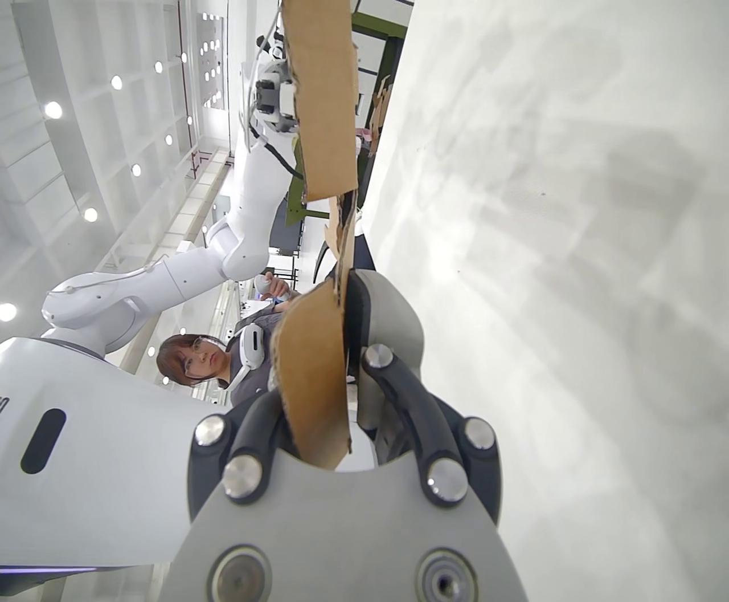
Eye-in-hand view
Compute the depth of the point at x=184, y=102 in camera coordinates. In mm, please. -> about 5404mm
From this vantage point, how far off is the point at x=533, y=326? In mm, please. -> about 202mm
Of the two, the point at x=196, y=68 and the point at x=571, y=195, which is closest to the camera? -> the point at x=571, y=195
